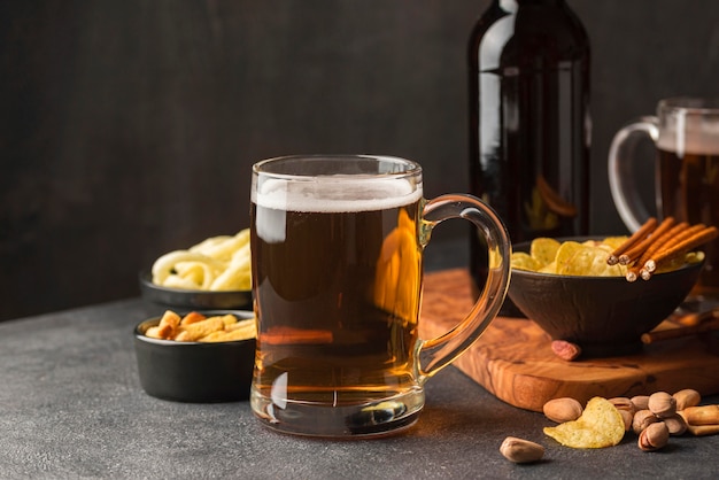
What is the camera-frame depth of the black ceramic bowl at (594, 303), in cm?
90.1
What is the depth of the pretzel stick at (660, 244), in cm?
90.8
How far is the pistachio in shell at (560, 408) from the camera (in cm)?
86.4
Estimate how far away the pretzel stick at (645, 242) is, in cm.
90.5
